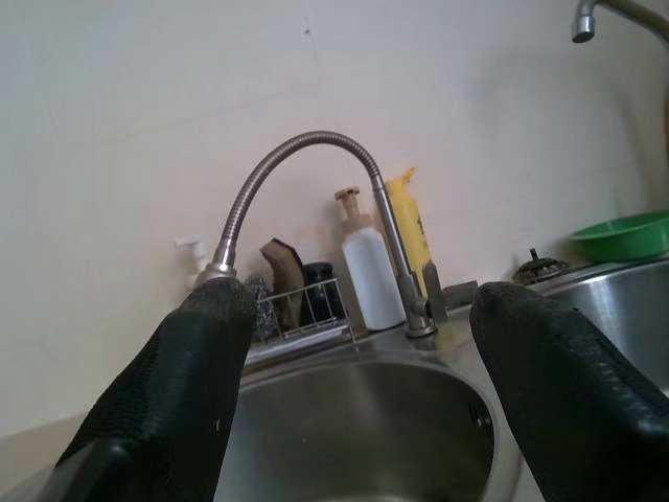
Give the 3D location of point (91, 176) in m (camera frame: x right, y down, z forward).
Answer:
(-0.339, -0.106, 0.589)

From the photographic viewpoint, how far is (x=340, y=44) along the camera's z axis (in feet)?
2.015

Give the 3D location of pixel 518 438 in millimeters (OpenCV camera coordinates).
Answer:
(36, 36, 83)

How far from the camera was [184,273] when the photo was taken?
23.27 inches

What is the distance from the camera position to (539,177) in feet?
2.093

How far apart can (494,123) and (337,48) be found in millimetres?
258

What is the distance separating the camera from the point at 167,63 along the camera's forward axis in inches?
23.57

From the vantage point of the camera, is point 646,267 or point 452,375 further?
point 646,267

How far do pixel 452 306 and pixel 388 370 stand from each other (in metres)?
0.164

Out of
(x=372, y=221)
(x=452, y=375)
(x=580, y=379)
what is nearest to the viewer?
(x=580, y=379)

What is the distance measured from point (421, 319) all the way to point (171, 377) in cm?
45.4

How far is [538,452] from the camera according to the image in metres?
0.076

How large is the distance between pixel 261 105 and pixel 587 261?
0.503m

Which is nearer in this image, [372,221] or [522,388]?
[522,388]

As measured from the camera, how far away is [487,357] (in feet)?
0.317

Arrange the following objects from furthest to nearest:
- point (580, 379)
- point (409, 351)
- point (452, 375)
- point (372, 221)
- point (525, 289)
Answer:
point (372, 221) → point (409, 351) → point (452, 375) → point (525, 289) → point (580, 379)

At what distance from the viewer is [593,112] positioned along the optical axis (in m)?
0.667

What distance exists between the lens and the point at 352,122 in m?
0.609

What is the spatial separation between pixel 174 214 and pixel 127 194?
71mm

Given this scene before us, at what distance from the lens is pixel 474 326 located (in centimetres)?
10.4

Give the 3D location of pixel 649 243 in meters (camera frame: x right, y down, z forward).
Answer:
(0.379, -0.012, 0.509)
